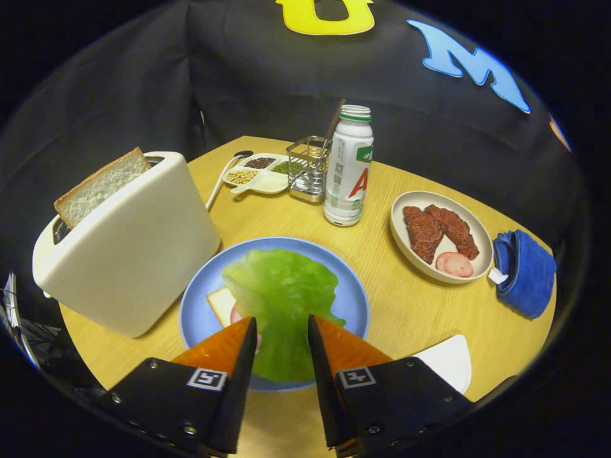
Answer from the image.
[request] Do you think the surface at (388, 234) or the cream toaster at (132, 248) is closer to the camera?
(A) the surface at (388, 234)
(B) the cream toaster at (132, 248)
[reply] (B) the cream toaster at (132, 248)
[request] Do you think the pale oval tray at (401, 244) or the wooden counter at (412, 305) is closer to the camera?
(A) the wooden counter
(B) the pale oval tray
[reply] (A) the wooden counter
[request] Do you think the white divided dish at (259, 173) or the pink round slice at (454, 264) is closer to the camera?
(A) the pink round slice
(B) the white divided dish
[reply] (A) the pink round slice
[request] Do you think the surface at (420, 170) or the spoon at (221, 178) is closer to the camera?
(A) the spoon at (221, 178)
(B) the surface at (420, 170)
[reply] (A) the spoon at (221, 178)
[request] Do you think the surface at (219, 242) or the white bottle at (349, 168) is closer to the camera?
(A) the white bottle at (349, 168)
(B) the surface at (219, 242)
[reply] (A) the white bottle at (349, 168)
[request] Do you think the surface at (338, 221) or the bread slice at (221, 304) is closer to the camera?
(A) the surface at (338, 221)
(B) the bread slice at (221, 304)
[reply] (B) the bread slice at (221, 304)
